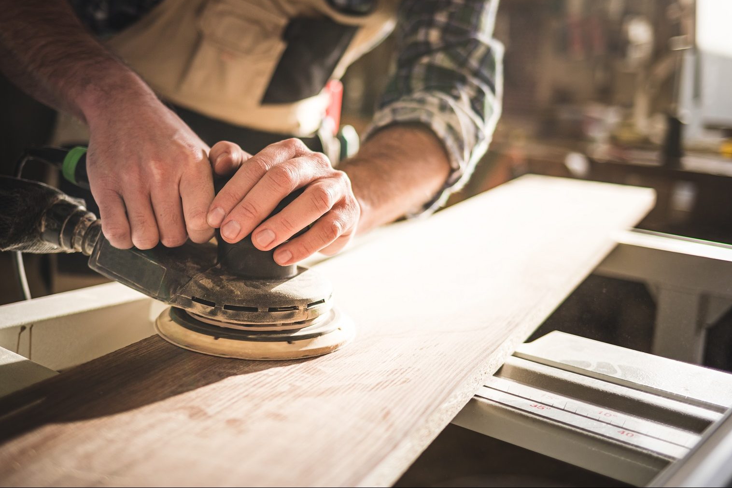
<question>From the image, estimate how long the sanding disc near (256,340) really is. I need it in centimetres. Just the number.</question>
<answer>13.3</answer>
